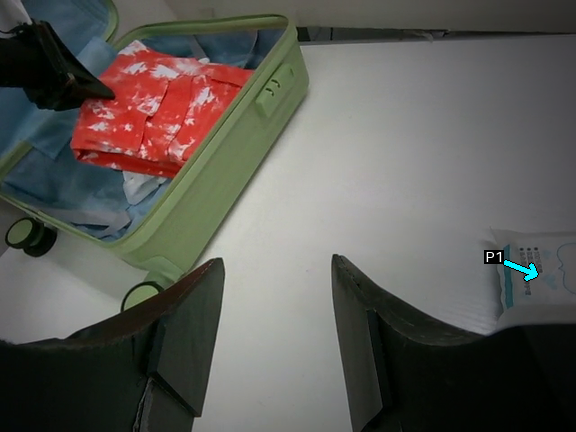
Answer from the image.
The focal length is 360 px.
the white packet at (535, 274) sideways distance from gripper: right: 20.7 centimeters
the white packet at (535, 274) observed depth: 28.8 centimeters
